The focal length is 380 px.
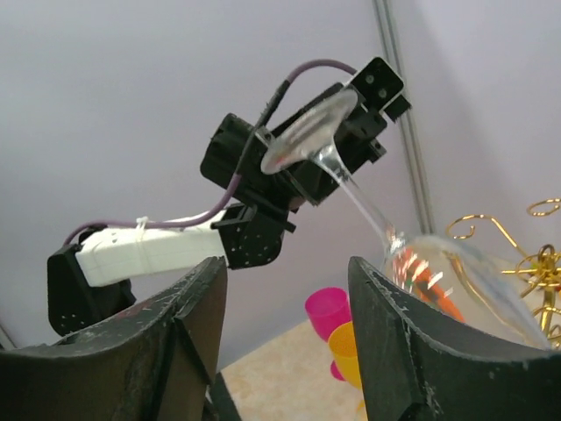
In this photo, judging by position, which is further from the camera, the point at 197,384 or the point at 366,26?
the point at 366,26

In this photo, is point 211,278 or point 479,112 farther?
point 479,112

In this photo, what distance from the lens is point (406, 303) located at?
95 millimetres

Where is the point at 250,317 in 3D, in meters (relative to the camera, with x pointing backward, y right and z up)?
(-0.942, -0.075, -0.266)

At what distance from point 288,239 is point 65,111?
53.8 centimetres

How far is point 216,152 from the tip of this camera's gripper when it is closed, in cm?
25.5

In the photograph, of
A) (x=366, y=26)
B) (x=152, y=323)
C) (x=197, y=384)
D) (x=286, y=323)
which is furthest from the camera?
(x=286, y=323)

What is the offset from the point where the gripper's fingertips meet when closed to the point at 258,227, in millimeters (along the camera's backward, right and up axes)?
(-248, -25, 4)

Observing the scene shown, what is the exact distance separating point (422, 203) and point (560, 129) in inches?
17.10

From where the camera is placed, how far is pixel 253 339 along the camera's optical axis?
3.142 feet

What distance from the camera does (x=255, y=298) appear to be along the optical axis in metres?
0.937

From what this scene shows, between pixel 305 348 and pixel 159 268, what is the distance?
511mm

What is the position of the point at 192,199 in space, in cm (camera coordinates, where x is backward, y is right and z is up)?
(-82.2, -18.8, 2.3)

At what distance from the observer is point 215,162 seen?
388 millimetres

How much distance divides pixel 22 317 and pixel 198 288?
81.3cm

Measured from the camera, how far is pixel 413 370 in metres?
0.071

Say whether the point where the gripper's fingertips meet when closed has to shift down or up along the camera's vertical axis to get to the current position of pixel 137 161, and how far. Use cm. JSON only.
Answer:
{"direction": "up", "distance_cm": 11.8}

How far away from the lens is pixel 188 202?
82.1cm

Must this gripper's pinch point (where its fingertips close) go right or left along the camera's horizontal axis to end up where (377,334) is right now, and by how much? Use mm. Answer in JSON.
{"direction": "right", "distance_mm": 24}

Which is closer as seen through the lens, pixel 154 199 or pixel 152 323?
pixel 152 323

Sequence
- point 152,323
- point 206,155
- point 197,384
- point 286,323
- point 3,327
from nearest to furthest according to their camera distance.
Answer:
point 152,323 < point 197,384 < point 206,155 < point 3,327 < point 286,323

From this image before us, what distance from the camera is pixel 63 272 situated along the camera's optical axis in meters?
0.439

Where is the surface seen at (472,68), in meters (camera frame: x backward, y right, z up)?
(-0.765, 0.395, 0.292)

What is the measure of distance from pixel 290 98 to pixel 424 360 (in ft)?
2.746

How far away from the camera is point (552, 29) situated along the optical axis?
0.601 m

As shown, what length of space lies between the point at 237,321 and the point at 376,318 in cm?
87.3

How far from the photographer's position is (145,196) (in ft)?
2.573
